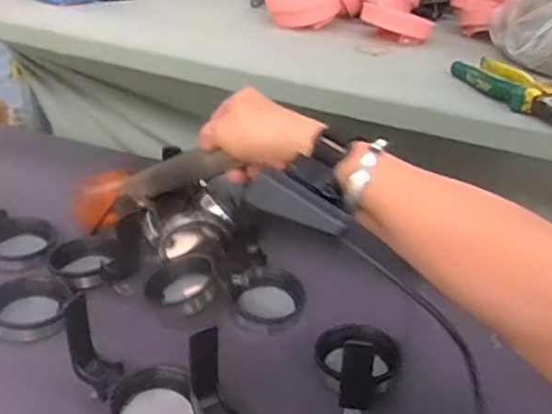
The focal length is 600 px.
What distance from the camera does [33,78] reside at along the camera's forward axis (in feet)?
2.983

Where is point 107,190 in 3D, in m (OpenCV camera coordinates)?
(-0.189, -0.019, 0.677)

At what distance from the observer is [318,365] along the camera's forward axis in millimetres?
495

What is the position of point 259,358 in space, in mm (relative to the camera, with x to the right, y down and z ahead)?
(-14, 126, 499)

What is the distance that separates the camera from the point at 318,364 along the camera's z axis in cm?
49.6

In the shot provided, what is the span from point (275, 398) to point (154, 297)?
16.5cm

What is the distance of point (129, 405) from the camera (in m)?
0.465

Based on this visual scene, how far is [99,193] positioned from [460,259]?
0.443 m

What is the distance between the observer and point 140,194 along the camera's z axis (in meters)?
0.618

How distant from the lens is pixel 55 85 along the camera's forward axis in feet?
2.942

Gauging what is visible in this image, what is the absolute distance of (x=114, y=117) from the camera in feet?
2.927

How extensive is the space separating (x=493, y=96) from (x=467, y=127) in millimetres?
52

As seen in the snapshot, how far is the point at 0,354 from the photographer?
0.501m

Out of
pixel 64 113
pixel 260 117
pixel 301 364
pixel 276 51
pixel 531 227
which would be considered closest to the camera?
pixel 531 227

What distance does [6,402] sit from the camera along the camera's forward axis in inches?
18.28

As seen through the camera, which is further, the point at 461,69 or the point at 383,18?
the point at 383,18

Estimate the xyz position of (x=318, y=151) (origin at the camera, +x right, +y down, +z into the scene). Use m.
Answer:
(0.029, -0.038, 0.409)

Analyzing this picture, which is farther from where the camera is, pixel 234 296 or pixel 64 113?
pixel 64 113

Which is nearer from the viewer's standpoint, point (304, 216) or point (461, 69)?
point (304, 216)

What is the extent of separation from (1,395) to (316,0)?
0.596 m

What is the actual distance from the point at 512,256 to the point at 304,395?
0.688ft

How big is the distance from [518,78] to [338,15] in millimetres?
309

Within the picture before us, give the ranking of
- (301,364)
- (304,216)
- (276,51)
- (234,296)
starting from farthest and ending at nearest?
(276,51), (234,296), (301,364), (304,216)
